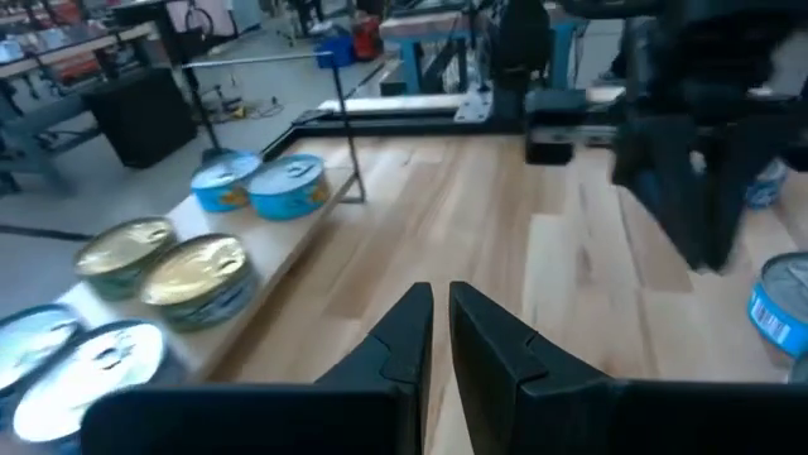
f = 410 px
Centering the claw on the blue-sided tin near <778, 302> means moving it 23.7 centimeters to the right and 8.1 centimeters down.
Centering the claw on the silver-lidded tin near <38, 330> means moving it 27.6 centimeters to the left and 11.1 centimeters down.
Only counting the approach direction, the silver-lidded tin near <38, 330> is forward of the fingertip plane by 15.2 centimeters.
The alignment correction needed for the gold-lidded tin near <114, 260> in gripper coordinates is 26.5 centimeters to the left and 8.9 centimeters down.
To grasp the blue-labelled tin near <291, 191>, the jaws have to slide left.
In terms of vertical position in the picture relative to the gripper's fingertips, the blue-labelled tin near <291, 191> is further up.
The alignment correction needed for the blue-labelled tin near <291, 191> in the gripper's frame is 12.7 centimeters to the left and 4.7 centimeters down.
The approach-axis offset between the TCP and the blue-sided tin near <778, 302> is 14.2 centimeters.
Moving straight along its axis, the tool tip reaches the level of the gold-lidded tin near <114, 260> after 22.5 centimeters.
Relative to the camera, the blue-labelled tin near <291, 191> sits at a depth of 40.9 centimeters.
